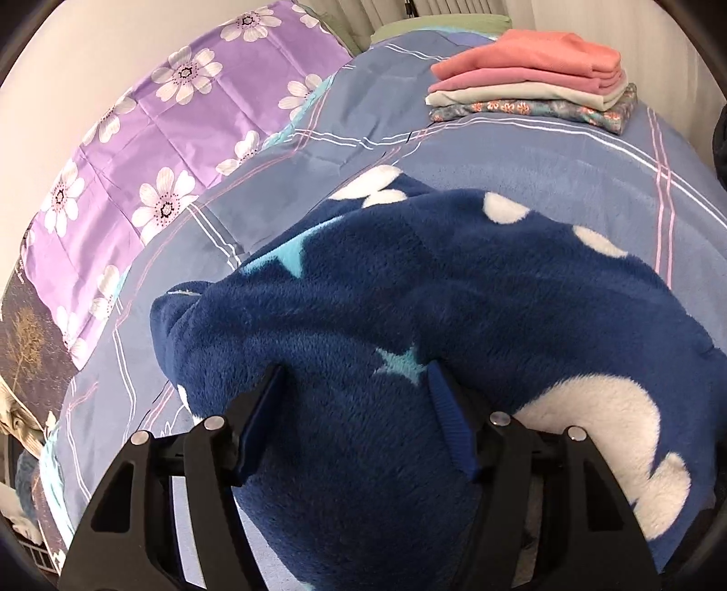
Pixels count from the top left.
Give me the depth of the fleece garment at (432, 318).
Options: 5 cm | 10 cm | 7 cm
10 cm
Give me the depth of the bed at (567, 164).
Options: 35 cm | 4 cm | 8 cm | 17 cm
17 cm
Give me the depth of the surface at (456, 130).
Options: 27 cm | 49 cm
27 cm
Give me the depth of the surface at (419, 204).
Options: 28 cm | 13 cm | 61 cm
13 cm
Give me the depth of the surface at (388, 67).
Options: 22 cm | 47 cm
47 cm
Give me the depth of the surface at (450, 280).
Options: 3 cm | 11 cm | 2 cm | 6 cm
11 cm
Has the surface at (372, 417) got more than 20 cm of space between it and the camera?
Options: No | Yes
No
